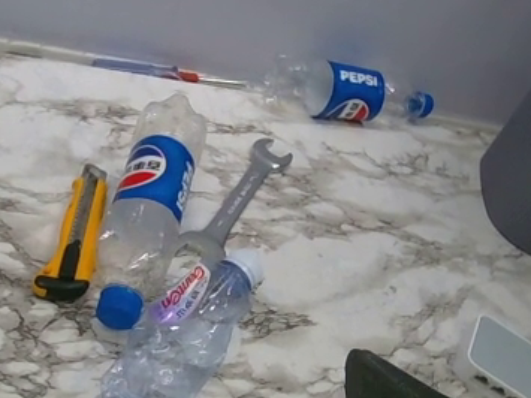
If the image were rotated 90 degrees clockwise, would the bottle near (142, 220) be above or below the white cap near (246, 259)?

Above

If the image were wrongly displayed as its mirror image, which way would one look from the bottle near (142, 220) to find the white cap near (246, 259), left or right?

Left

